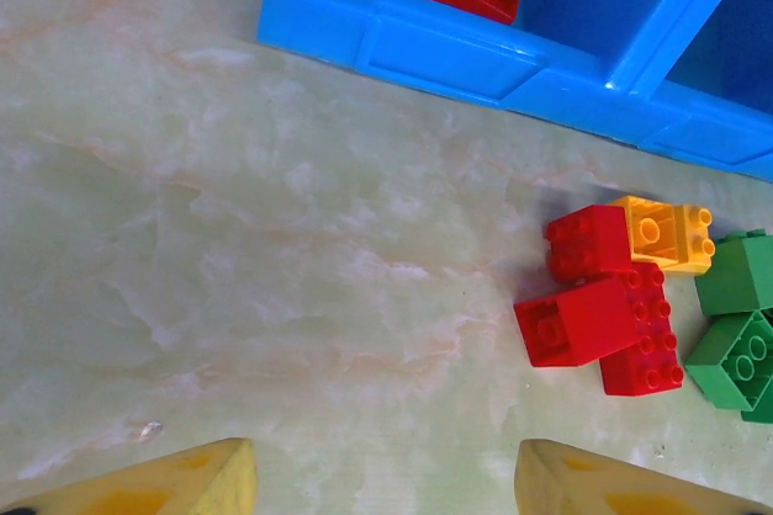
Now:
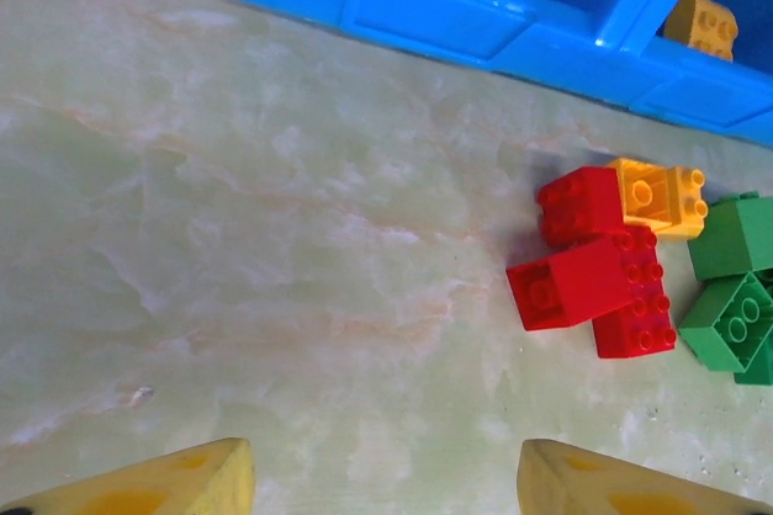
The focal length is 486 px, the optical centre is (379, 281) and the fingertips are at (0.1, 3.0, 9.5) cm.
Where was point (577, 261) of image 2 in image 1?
[585, 299]
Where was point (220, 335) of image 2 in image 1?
[229, 370]
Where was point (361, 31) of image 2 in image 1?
[376, 71]
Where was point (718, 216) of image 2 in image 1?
[725, 254]
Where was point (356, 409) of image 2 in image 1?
[363, 445]
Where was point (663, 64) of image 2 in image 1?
[672, 107]
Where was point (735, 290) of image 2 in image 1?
[742, 327]
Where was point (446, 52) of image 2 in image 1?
[459, 92]
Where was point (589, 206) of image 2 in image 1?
[597, 244]
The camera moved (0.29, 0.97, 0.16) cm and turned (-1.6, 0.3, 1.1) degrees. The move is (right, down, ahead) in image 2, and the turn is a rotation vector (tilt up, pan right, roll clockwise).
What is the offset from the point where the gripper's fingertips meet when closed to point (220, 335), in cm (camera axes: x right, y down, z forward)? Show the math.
In image 1: (229, 370)
Lens distortion: small
With the camera's turn undone = (229, 370) rotated by (1.6, -0.3, -1.1) degrees = (229, 359)
Disparity in y = 359 - 335 = 24 px
Pixels from centre = 359 - 281 = 78 px
Depth = (focal length × move down - pixels from centre × move ahead) / disparity = (486 × 0.97 - 78 × 0.16) / 24 = (471.42 - 12.48) / 24 = 458.94 / 24 = 19.1 cm
Right of the camera = (x - centre x) × depth / focal length = (220 - 379) × 19.1 / 486 = -6.2 cm
Down from the camera = (y - centre y) × depth / focal length = (335 - 281) × 19.1 / 486 = 2.1 cm
Offset = (right, down, depth) - fingertips = (-6.2, 2.1, 19.1) - (0.1, 3.0, 9.5) = (-6.3, -0.9, 9.6) cm
Between the fingers? no
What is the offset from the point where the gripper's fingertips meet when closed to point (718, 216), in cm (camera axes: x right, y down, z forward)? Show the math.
In image 1: (725, 254)
Lens distortion: small
With the camera's turn undone = (725, 254) rotated by (1.6, -0.3, -1.1) degrees = (721, 234)
Disparity in y = 234 - 216 = 18 px
Pixels from centre = 234 - 281 = -47 px
Depth = (focal length × move down - pixels from centre × move ahead) / disparity = (486 × 0.97 - (-47) × 0.16) / 18 = (471.42 - (-7.52)) / 18 = 478.94 / 18 = 26.6 cm
Right of the camera ≈ 18.8 cm
Down from the camera ≈ -3.6 cm
Offset = (right, down, depth) - fingertips = (18.8, -3.6, 26.6) - (0.1, 3.0, 9.5) = (18.7, -6.6, 17.1) cm
Between the fingers? no
